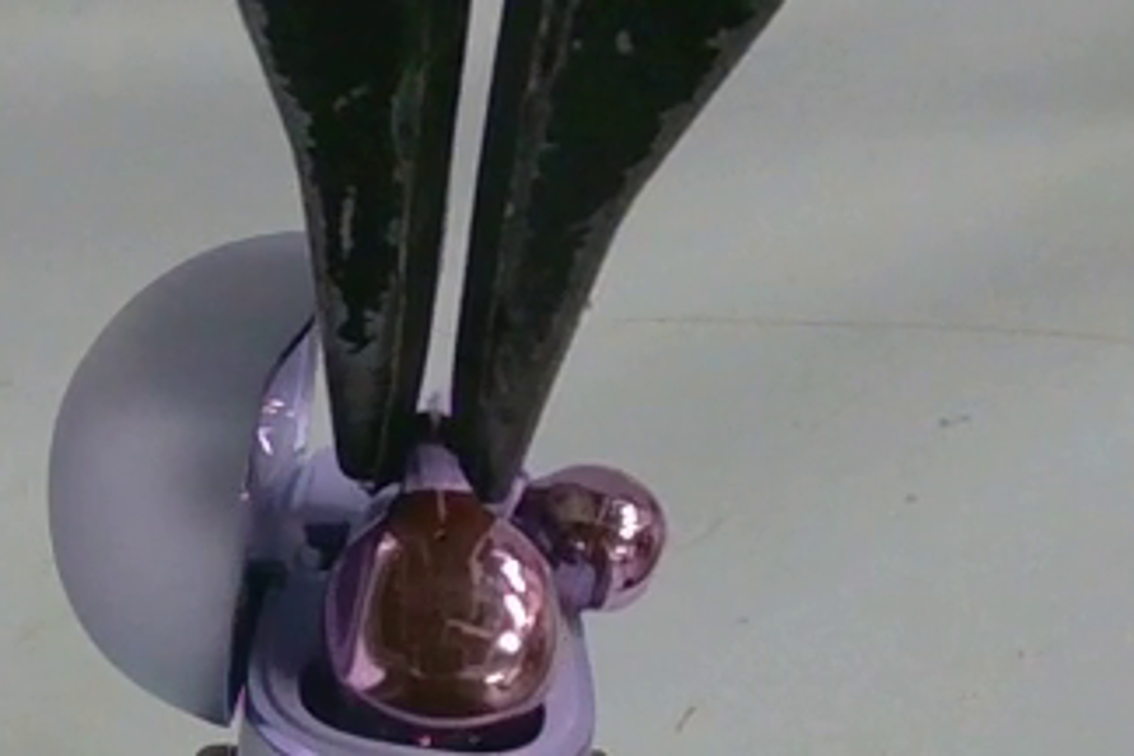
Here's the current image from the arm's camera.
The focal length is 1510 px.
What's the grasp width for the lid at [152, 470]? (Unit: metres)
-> 0.015 m
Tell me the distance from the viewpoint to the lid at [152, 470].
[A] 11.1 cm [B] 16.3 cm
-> [A] 11.1 cm
